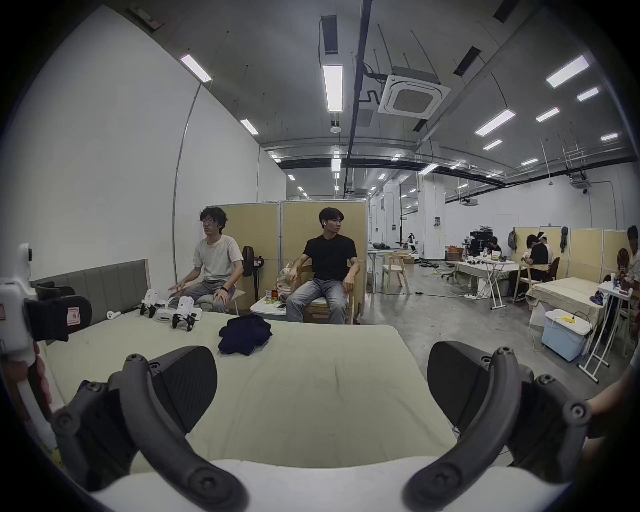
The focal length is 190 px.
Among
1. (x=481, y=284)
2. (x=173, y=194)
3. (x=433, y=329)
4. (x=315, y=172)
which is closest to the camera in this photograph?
(x=173, y=194)

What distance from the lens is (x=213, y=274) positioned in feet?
5.137

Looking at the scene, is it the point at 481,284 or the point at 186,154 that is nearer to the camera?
the point at 186,154

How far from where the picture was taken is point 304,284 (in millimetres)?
1718

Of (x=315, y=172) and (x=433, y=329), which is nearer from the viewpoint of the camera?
(x=433, y=329)

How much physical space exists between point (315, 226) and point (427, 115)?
3096 mm

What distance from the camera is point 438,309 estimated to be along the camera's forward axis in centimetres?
237.7

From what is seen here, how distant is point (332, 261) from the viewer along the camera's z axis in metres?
1.789

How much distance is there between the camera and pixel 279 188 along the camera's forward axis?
17.965ft

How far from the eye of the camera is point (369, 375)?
63.7cm

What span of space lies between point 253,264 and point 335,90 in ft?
9.813

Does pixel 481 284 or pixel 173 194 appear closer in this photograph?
pixel 173 194

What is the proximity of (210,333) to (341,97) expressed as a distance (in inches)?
144.94

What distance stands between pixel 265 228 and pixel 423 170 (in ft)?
21.119

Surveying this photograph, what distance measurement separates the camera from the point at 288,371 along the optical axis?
0.670 meters

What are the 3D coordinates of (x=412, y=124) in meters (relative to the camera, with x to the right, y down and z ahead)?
(3.442, -4.932, 5.423)

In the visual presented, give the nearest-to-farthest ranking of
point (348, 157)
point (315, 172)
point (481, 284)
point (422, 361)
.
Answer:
1. point (422, 361)
2. point (481, 284)
3. point (348, 157)
4. point (315, 172)

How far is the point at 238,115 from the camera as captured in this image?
4965mm

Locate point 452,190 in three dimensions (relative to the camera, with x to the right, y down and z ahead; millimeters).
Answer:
(5788, -2896, 6687)

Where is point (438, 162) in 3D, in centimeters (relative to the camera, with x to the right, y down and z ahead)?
(425.6, -336.6, 544.4)

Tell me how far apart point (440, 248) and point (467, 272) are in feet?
14.186

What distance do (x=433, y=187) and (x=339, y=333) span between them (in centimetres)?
795.3

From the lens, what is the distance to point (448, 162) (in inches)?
229.18
